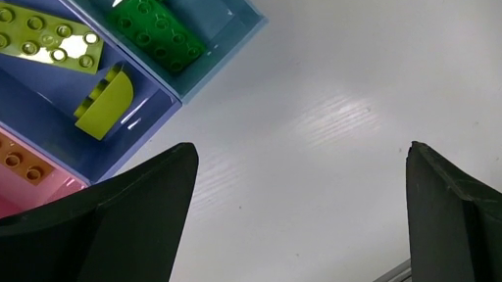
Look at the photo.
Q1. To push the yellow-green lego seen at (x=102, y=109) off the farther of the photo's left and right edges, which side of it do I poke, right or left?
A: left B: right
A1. A

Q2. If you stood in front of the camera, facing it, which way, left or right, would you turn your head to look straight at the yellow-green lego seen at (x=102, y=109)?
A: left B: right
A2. B

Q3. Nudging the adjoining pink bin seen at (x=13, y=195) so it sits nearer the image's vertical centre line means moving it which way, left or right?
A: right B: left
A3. A

